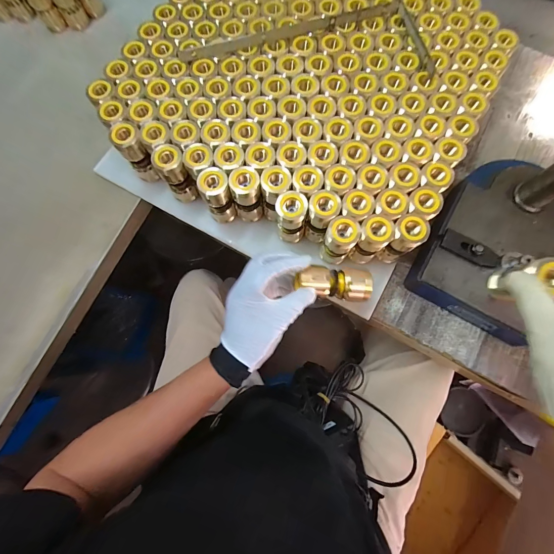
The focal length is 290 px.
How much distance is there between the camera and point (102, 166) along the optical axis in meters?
0.476

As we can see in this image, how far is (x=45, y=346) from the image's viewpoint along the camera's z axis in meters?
0.411

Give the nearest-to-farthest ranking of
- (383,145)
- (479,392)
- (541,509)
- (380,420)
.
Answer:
1. (541,509)
2. (383,145)
3. (380,420)
4. (479,392)

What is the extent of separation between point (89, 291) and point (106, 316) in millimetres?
699

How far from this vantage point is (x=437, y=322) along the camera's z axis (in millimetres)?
427

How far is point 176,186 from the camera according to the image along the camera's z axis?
0.434 meters

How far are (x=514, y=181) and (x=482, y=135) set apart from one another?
0.138 m

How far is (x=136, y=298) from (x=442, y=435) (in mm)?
1081

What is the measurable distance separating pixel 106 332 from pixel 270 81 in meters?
1.026

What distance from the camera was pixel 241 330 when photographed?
32.8 cm

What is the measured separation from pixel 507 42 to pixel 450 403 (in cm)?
95.5

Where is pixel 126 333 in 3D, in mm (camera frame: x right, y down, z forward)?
(-585, 221, 1132)

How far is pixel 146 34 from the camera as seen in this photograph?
44.0cm

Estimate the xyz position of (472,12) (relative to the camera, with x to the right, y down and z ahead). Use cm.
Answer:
(29.8, -40.3, 44.3)

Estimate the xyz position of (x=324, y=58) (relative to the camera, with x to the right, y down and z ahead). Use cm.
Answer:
(6.8, -31.3, 41.7)

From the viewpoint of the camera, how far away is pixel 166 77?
426mm

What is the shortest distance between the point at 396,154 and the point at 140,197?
38.9cm

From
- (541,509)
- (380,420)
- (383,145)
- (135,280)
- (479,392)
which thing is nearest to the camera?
(541,509)

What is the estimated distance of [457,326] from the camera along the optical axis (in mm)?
426

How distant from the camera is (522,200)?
41.3cm

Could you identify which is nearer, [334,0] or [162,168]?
[162,168]

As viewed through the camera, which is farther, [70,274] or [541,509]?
[70,274]

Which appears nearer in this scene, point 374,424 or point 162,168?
point 162,168
